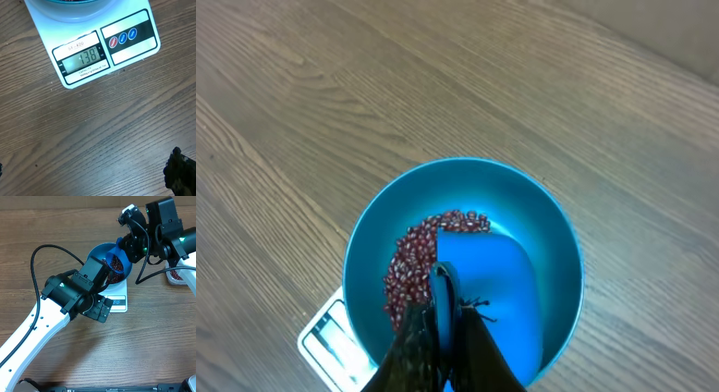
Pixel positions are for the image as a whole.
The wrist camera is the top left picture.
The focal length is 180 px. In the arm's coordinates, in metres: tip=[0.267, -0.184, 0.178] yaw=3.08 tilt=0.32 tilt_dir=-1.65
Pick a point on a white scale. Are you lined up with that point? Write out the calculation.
White scale: pixel (128, 53)
Where the gripper would land: (85, 103)
Error right in the image ≈ 0.061 m
Error up in the image ≈ 0.076 m
Image right, in the arm's axes = (cos(yaw), sin(yaw)) = (cos(3.08), sin(3.08)) = (-0.998, 0.062)
Image up, in the arm's axes = (-sin(yaw), cos(yaw)) = (-0.062, -0.998)
Move = error right × image right + error up × image up = 0.061 × (-0.998, 0.062) + 0.076 × (-0.062, -0.998) = (-0.066, -0.072) m
Goal = tip + move = (0.267, -0.184) + (-0.066, -0.072) = (0.201, -0.256) m
Distance to move = √((-0.066)² + (-0.072)²) = 0.098 m
Lined up (within 0.02 m)? 0.098 ≥ 0.02, so no
